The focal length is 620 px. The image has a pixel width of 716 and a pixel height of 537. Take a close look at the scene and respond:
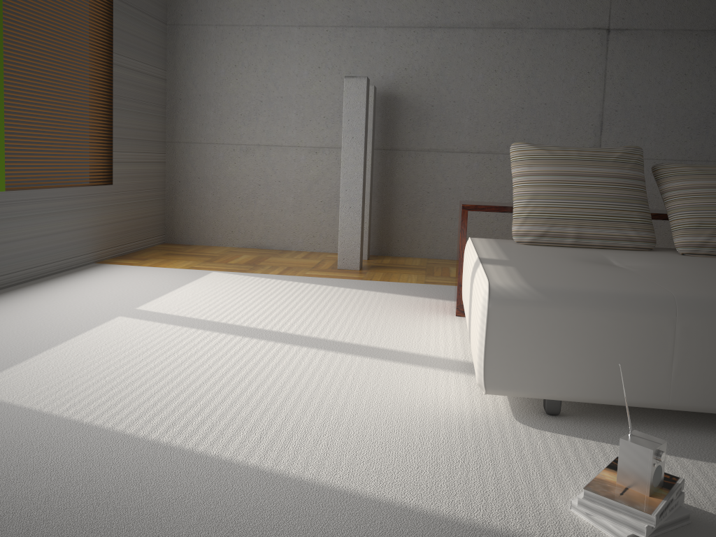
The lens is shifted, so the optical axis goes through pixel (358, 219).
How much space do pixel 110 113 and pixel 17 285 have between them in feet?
6.24

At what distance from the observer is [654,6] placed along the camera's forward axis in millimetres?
5846

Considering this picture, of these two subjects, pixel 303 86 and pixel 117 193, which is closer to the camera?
pixel 117 193

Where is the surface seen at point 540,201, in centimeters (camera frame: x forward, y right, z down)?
(356, 105, -10)

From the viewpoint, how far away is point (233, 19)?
6.38 m

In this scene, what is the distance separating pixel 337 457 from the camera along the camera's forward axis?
2.00 metres

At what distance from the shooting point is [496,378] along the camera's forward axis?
233 centimetres

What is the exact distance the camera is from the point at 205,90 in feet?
21.3

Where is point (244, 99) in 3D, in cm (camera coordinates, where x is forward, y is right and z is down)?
(644, -118, -124)

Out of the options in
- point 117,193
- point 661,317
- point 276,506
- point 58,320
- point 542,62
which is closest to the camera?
point 276,506

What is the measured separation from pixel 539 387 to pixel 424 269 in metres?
3.34

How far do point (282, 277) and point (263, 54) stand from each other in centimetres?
260

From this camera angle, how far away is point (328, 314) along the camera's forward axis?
3864 millimetres

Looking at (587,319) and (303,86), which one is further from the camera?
(303,86)

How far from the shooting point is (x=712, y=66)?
582 cm

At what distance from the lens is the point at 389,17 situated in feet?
20.2

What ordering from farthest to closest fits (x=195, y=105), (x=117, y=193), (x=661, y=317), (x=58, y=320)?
(x=195, y=105)
(x=117, y=193)
(x=58, y=320)
(x=661, y=317)

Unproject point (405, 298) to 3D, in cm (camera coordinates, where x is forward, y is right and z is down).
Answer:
(439, 34, 57)

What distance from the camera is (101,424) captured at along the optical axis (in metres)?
2.17

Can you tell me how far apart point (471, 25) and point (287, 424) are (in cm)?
486

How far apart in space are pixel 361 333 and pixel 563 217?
1.31m

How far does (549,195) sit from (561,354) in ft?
4.80

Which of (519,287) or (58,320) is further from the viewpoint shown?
(58,320)
